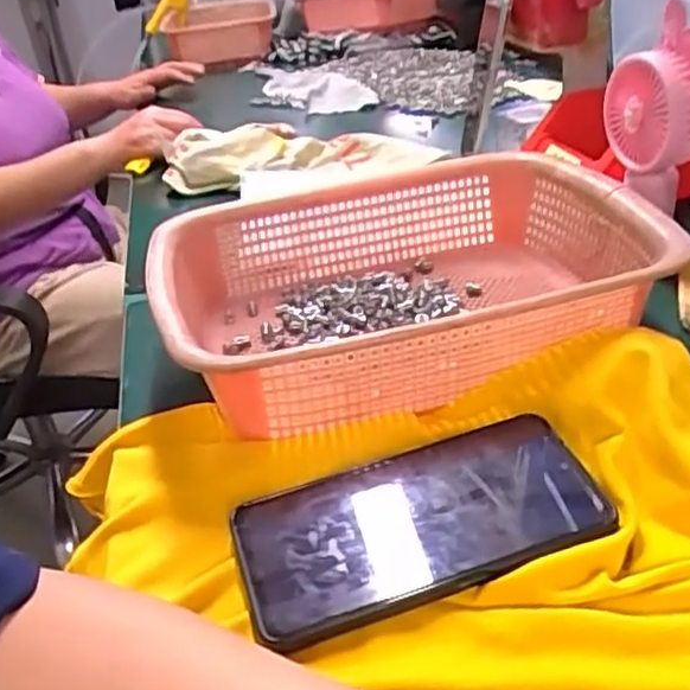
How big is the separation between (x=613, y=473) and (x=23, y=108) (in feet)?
3.225

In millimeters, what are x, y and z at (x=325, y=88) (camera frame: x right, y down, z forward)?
(-29, -374, 1108)

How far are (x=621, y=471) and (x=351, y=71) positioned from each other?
1.054 meters

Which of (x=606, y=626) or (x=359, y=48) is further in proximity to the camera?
(x=359, y=48)

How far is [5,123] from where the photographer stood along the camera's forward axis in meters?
1.037

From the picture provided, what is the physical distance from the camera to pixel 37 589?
0.255 metres

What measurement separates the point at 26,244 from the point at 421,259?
0.738 meters

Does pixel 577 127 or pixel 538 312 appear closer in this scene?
pixel 538 312

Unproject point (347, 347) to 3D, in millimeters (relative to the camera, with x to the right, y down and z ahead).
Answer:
(1, 1, 366)

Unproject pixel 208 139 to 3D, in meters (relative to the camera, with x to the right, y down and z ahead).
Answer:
(-0.149, -0.224, 0.827)

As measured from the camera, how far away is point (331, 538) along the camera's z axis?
1.105 ft

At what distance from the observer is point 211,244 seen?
52.2 cm

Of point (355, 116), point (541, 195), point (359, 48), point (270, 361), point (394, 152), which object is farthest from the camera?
point (359, 48)

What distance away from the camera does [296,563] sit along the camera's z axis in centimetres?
33.0

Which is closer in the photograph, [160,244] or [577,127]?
[160,244]

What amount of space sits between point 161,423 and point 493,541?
7.89 inches

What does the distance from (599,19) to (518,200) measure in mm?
218

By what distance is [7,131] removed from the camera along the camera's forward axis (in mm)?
1037

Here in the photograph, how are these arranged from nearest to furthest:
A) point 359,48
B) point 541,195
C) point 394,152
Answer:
point 541,195, point 394,152, point 359,48

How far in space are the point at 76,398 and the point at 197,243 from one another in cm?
72.1

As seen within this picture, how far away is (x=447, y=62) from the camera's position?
1191mm

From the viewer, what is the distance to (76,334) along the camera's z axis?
109.6 cm

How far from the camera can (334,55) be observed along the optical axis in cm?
133.7
